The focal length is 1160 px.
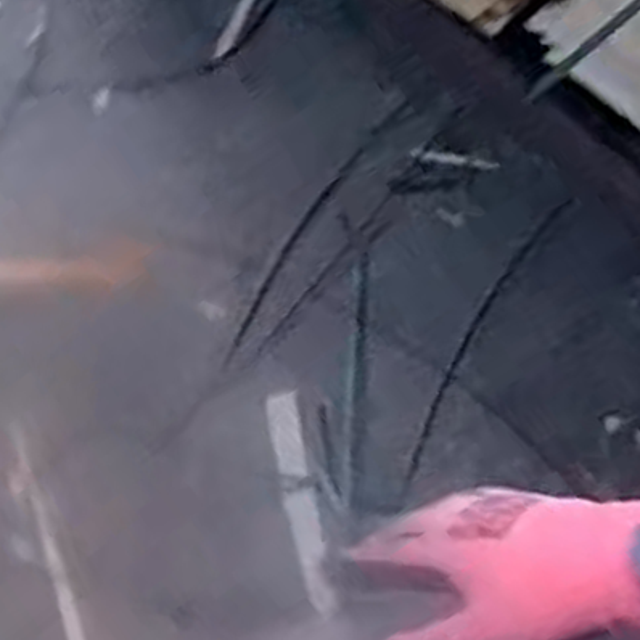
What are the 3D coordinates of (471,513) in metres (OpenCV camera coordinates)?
(0.066, 0.086, 0.534)

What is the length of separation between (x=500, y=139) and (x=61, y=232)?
0.545 metres

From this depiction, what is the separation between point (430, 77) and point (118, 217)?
423 millimetres

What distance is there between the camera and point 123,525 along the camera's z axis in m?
1.322

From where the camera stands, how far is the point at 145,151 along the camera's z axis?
1419 millimetres

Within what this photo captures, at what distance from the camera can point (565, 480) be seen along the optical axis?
143.6 centimetres

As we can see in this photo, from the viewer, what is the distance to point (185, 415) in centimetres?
135.0

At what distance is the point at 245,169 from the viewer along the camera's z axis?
4.722 feet

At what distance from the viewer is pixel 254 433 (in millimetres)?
1349

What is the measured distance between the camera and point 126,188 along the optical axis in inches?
55.98

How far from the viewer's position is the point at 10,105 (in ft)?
4.573

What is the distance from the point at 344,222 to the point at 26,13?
0.470 metres

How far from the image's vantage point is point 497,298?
1.435m

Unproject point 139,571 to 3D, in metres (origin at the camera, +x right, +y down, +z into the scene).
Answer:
(-0.207, 0.288, 1.311)

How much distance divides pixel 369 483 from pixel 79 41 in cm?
64.2

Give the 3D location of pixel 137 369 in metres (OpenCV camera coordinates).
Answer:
(-0.215, 0.058, 1.353)

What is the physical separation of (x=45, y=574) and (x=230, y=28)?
72.0cm
